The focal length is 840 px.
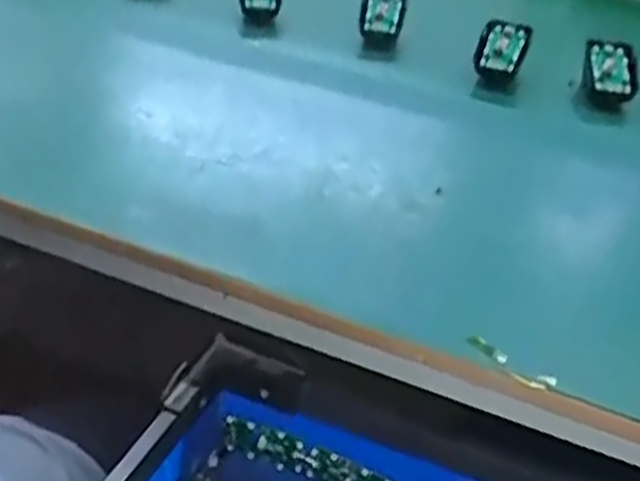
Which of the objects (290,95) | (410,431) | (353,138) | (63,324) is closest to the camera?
(410,431)

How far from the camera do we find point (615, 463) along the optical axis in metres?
0.483

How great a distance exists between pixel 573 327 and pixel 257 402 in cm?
44.9

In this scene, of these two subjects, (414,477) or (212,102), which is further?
(212,102)

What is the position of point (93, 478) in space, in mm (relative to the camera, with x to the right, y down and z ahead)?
(-142, 149, 532)

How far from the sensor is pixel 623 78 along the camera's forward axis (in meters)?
0.746

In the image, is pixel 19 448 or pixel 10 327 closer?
pixel 19 448

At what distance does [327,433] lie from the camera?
21.17 inches

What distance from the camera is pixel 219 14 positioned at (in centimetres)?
87.5

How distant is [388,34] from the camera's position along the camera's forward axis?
0.827 metres

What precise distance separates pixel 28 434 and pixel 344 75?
44.1 centimetres

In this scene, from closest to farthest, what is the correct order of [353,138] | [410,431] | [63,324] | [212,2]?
1. [410,431]
2. [353,138]
3. [212,2]
4. [63,324]

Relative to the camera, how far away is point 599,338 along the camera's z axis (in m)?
0.882

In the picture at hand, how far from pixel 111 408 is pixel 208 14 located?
32.67 inches

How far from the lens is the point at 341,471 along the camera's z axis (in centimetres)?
54.7

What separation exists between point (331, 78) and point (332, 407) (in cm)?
38.3

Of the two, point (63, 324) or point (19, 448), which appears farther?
point (63, 324)

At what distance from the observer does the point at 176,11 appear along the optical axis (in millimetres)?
916

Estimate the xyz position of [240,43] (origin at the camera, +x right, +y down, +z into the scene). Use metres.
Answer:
(-0.081, -0.200, 0.849)

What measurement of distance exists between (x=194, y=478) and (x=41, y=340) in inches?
38.85

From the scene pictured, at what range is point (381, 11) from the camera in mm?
831

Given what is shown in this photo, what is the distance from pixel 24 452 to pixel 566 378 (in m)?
0.624

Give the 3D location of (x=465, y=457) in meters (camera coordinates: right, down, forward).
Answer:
(0.086, 0.128, 0.498)
